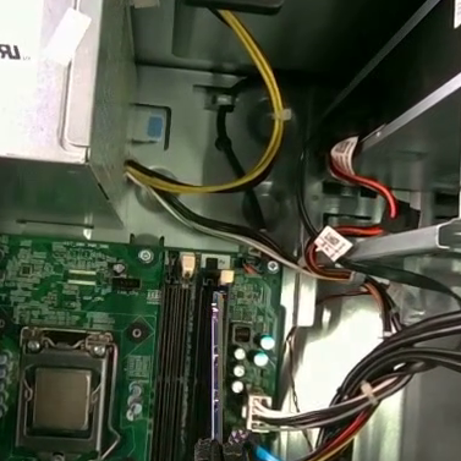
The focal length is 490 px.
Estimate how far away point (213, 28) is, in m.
0.238
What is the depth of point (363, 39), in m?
0.229
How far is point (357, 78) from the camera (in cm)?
23.5
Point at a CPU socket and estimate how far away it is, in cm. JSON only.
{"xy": [66, 367], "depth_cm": 26.4}
